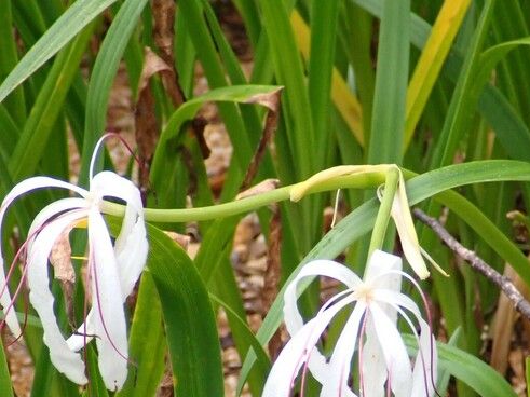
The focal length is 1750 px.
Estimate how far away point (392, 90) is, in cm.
111.4
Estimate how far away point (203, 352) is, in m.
0.865
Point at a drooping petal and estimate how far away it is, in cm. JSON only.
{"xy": [371, 346], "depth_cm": 75.6}
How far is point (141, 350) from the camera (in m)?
1.009
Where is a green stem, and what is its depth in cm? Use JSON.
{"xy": [253, 201], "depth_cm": 79.3}
